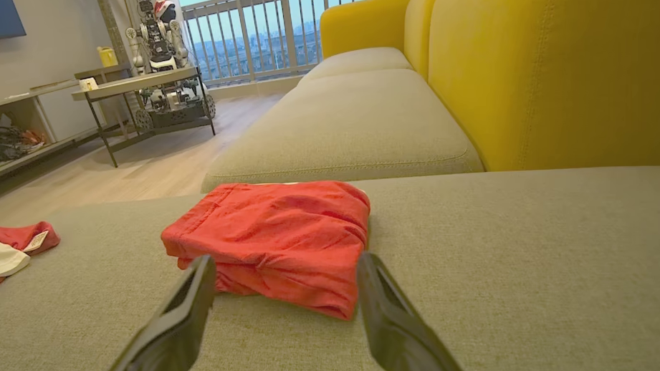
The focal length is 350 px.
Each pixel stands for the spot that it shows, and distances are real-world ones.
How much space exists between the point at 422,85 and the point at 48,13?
3.12 metres

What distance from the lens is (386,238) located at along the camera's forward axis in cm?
33.8

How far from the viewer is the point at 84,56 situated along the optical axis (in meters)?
3.04

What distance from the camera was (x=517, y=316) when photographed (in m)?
0.24

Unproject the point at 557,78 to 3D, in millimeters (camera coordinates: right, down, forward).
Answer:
(317, -148, 564)

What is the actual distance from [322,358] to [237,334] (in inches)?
2.63

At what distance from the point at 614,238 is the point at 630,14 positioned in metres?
0.36

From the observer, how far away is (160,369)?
6.4cm

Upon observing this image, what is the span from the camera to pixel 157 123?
2883 millimetres

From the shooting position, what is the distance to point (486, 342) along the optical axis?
22.5cm

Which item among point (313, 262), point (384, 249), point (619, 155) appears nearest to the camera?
point (313, 262)

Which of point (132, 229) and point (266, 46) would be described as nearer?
point (132, 229)

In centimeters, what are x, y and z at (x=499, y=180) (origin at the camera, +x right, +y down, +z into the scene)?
(19.4, -0.3, 44.4)

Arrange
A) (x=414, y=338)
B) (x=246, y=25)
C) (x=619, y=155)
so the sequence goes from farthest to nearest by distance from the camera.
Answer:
(x=246, y=25) > (x=619, y=155) > (x=414, y=338)

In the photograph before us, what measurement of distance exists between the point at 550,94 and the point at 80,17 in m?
3.76

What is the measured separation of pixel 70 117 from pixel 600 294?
305.3 cm

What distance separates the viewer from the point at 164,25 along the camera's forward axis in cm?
285.5

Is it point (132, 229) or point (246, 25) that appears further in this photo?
point (246, 25)

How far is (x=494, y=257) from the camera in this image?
29.9 centimetres

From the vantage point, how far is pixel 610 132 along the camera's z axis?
0.58 metres

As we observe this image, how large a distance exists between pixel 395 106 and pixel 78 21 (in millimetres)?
3368

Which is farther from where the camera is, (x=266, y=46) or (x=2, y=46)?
(x=266, y=46)

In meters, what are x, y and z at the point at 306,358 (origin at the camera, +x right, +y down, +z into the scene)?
(-0.015, 0.114, 0.222)
